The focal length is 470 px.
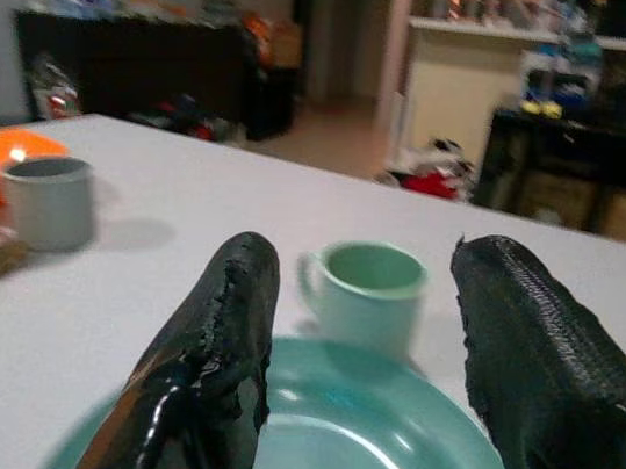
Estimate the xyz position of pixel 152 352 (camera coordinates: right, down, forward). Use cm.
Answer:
(-2.1, 1.6, 6.4)

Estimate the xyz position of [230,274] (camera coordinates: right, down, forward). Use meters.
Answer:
(-0.013, 0.006, 0.077)

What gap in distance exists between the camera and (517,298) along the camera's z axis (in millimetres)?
72

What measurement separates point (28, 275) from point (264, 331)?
0.477 meters

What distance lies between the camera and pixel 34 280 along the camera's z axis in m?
0.467

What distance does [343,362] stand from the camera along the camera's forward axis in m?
0.330

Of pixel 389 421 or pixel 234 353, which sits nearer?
pixel 234 353

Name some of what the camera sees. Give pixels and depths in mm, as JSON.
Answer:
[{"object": "grey cup", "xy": [45, 201], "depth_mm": 489}]

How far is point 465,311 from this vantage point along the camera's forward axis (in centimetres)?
9.3

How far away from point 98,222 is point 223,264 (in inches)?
22.16

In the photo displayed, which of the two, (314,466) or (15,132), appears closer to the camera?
(314,466)

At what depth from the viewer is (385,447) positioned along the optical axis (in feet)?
0.967

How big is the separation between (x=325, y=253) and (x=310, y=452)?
13.3 cm

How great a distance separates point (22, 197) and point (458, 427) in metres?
0.457

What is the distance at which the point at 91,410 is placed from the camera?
33.2 cm

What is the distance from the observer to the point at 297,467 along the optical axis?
290mm

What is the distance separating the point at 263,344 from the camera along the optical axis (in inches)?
3.05

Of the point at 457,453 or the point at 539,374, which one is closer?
the point at 539,374
